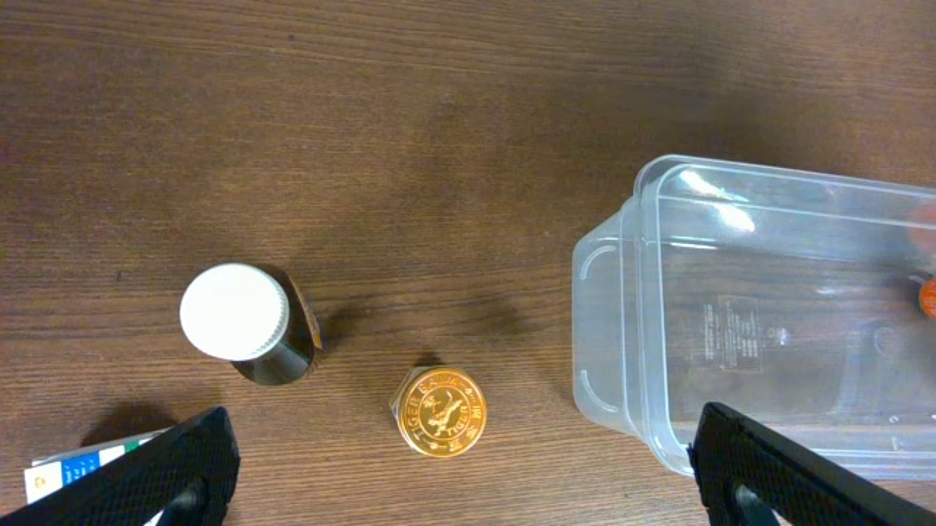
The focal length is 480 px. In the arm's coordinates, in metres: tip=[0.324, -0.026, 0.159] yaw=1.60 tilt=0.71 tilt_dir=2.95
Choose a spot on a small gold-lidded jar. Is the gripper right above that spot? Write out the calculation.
Small gold-lidded jar: pixel (438, 409)
Going straight down, the gripper lands at: (415, 403)
Error right in the image ≈ 0.010 m
Error up in the image ≈ -0.002 m
Image right, in the arm's axes = (cos(yaw), sin(yaw)) = (cos(1.60), sin(1.60)) = (-0.029, 1.000)
Image up, in the arm's axes = (-sin(yaw), cos(yaw)) = (-1.000, -0.029)
Move = error right × image right + error up × image up = 0.010 × (-0.029, 1.000) + (-0.002) × (-1.000, -0.029) = (0.002, 0.010) m
New position = tip + move = (0.324, -0.026) + (0.002, 0.010) = (0.326, -0.016) m
Distance to move = √(0.002² + 0.010²) = 0.010 m
Lined up (within 0.02 m)? 0.010 < 0.02, so yes
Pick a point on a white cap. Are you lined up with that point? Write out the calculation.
White cap: pixel (239, 317)
Going straight down, the gripper lands at: (415, 403)
Error right in the image ≈ -0.060 m
Error up in the image ≈ 0.029 m
Image right, in the arm's axes = (cos(yaw), sin(yaw)) = (cos(1.60), sin(1.60)) = (-0.029, 1.000)
Image up, in the arm's axes = (-sin(yaw), cos(yaw)) = (-1.000, -0.029)
Move = error right × image right + error up × image up = -0.060 × (-0.029, 1.000) + 0.029 × (-1.000, -0.029) = (-0.027, -0.061) m
New position = tip + move = (0.324, -0.026) + (-0.027, -0.061) = (0.297, -0.087) m
Distance to move = √((-0.027)² + (-0.061)²) = 0.067 m
Lined up (within 0.02 m)? 0.067 ≥ 0.02, so no
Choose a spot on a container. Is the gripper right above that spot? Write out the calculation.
Container: pixel (761, 336)
Going straight down, the gripper lands at: (415, 403)
Error right in the image ≈ 0.231 m
Error up in the image ≈ 0.040 m
Image right, in the arm's axes = (cos(yaw), sin(yaw)) = (cos(1.60), sin(1.60)) = (-0.029, 1.000)
Image up, in the arm's axes = (-sin(yaw), cos(yaw)) = (-1.000, -0.029)
Move = error right × image right + error up × image up = 0.231 × (-0.029, 1.000) + 0.040 × (-1.000, -0.029) = (-0.047, 0.230) m
New position = tip + move = (0.324, -0.026) + (-0.047, 0.230) = (0.277, 0.204) m
Distance to move = √((-0.047)² + 0.230²) = 0.235 m
Lined up (within 0.02 m)? 0.235 ≥ 0.02, so no
